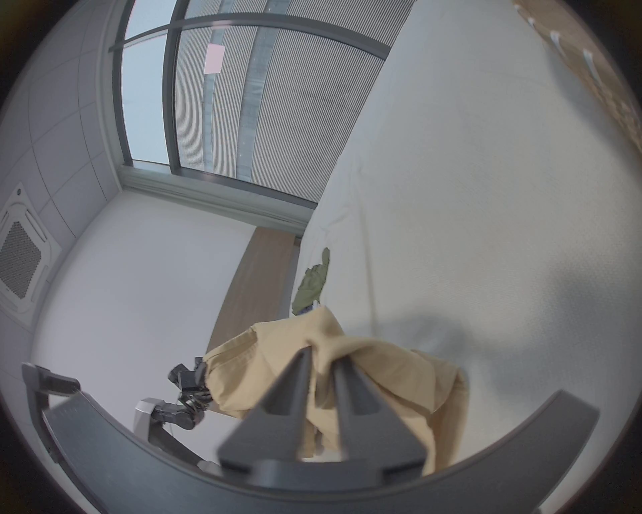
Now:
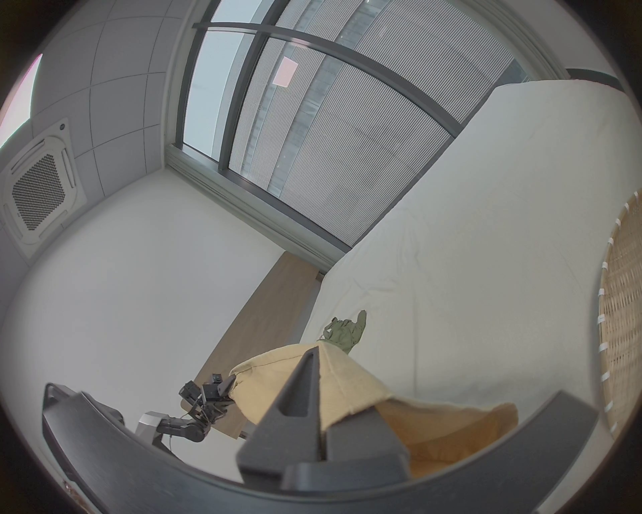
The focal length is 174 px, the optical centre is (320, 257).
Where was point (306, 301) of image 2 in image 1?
[289, 268]
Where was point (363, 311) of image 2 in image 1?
[326, 249]
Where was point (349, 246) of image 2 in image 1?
[317, 202]
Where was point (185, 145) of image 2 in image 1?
[134, 160]
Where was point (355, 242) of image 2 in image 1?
[321, 195]
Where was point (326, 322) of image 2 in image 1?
[302, 277]
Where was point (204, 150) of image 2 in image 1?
[154, 159]
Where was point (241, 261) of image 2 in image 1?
[216, 249]
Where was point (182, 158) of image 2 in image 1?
[136, 174]
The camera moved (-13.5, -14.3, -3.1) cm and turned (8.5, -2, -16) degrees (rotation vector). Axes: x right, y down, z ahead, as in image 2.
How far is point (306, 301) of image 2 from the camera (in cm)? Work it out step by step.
Same point in image 1: (289, 268)
Lens distortion: small
Corrected for the turn = (289, 268) rotated by (-8.5, 2, 16) degrees = (289, 286)
Shift in x = 289 - 306 = -17 px
Pixels from centre = 289 - 320 = -31 px
Depth = (focal length × move right - pixels from centre × move ahead) / shift = (174 × (-13.5) - (-31) × (-3.1)) / (-17) = (-2349 - 96.1) / (-17) = -2445.1 / (-17) = 143.8 cm
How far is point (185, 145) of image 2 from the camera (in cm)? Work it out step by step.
Same point in image 1: (134, 160)
Lens distortion: too large to triangulate
Depth by eye ≈ 163.8 cm
